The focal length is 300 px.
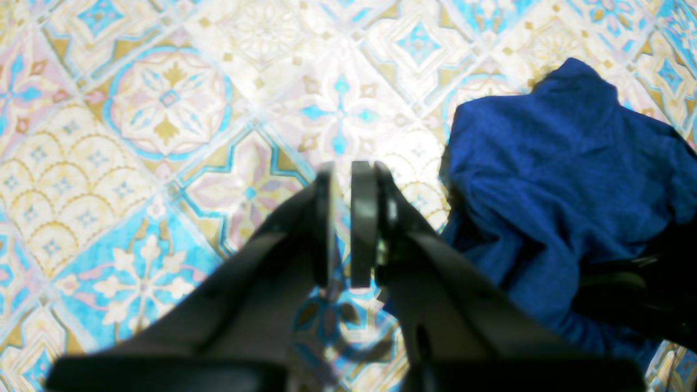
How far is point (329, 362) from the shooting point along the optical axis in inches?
7.78

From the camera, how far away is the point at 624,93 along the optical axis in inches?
9.92

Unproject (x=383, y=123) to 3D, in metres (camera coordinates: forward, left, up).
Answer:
(0.226, -0.022, 0.058)

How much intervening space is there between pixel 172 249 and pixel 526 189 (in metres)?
0.247

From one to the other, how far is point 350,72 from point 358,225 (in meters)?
0.172

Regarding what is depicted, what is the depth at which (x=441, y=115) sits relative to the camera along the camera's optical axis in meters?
0.232

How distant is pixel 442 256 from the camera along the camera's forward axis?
7.3cm

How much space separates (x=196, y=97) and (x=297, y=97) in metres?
0.073

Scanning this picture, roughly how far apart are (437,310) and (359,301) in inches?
5.75

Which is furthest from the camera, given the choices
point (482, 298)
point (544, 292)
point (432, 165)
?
point (432, 165)

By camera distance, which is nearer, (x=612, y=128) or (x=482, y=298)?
(x=482, y=298)

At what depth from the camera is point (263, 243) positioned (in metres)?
0.076

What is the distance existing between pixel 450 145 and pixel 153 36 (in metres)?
0.238

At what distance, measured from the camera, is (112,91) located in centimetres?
21.0

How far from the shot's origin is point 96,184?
0.200 m

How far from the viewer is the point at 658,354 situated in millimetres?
219

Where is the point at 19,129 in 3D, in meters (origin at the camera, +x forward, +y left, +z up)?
(0.201, 0.233, 0.048)

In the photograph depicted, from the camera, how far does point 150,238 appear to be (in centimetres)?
19.9

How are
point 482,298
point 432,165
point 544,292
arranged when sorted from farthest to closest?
1. point 432,165
2. point 544,292
3. point 482,298

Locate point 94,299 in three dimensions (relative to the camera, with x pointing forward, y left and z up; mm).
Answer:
(190, 169, -65)

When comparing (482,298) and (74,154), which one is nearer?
(482,298)

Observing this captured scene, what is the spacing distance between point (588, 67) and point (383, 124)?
17.6 centimetres
